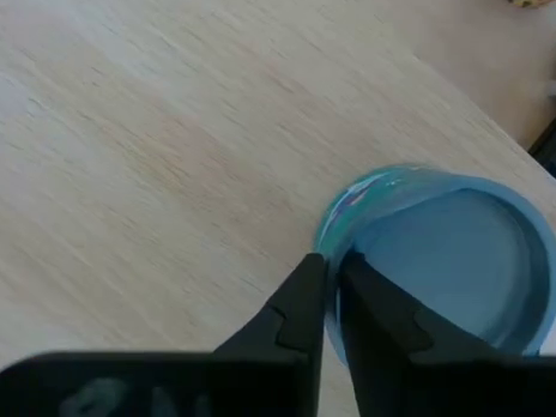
the blue-topped can at x=441, y=261 side relative to gripper (left/right): right
